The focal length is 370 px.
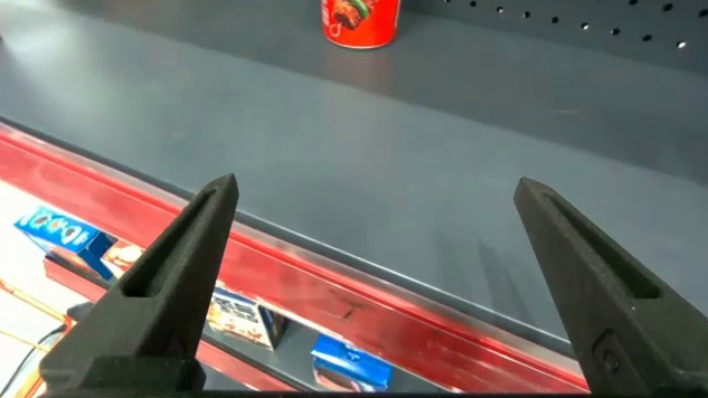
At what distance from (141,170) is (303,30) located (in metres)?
0.174

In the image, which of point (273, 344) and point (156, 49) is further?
point (273, 344)

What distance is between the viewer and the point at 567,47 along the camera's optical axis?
0.290m

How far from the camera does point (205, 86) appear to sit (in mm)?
255

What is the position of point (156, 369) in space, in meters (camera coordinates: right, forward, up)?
(-0.034, 0.062, -0.029)

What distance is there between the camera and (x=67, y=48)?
27.7cm

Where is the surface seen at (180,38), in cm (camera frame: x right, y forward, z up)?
(-13.8, 29.0, 12.7)

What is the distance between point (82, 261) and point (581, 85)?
592 mm

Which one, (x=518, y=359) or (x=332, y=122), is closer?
(x=518, y=359)

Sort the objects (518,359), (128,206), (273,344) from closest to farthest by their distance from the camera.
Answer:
(518,359) → (128,206) → (273,344)

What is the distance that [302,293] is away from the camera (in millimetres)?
184

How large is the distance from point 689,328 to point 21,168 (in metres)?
0.316

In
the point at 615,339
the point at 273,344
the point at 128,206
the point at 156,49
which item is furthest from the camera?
the point at 273,344

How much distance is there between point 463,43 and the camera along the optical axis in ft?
0.960

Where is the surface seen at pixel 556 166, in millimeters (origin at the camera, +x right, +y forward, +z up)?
(117, 212, 19)

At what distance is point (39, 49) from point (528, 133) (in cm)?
35.9

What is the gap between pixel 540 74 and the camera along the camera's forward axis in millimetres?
268

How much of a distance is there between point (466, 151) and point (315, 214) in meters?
0.098

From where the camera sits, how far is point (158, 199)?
0.196 metres

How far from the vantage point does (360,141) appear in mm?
224

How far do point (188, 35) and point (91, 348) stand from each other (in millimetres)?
293

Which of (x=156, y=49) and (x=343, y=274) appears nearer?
(x=343, y=274)

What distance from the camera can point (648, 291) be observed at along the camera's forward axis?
0.080 metres
